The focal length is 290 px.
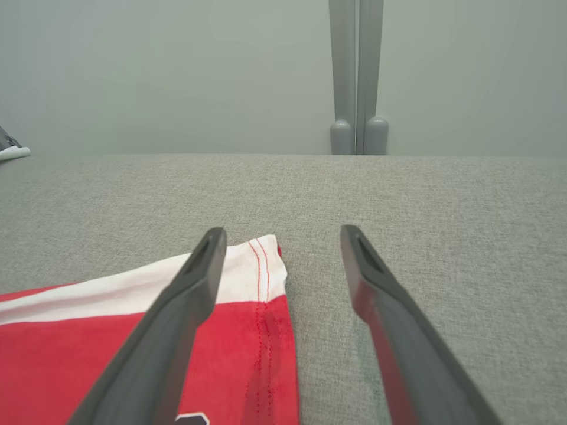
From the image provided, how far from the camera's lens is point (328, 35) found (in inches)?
17.56

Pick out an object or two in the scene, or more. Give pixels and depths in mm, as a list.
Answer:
- garment [13, 355]: 163 mm

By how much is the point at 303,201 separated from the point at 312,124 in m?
0.36

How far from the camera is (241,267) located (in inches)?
6.72

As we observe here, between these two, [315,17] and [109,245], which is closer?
[109,245]

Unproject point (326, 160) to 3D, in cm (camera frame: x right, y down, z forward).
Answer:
(4.4, -5.2, 29.4)

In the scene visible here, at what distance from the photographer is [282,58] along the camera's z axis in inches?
19.10

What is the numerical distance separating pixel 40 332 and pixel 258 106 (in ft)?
1.61

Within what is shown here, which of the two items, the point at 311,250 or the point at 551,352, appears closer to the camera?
the point at 551,352

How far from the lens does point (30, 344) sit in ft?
0.54

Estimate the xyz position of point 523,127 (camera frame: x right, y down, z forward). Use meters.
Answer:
(0.395, -0.139, 0.482)

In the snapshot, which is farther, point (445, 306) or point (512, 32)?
point (512, 32)

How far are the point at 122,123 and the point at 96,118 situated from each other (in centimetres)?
7.4

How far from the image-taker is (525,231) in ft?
0.63

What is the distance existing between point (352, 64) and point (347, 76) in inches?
0.84

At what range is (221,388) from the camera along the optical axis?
0.14 m

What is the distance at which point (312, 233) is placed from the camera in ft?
0.70

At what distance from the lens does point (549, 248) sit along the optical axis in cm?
18.1
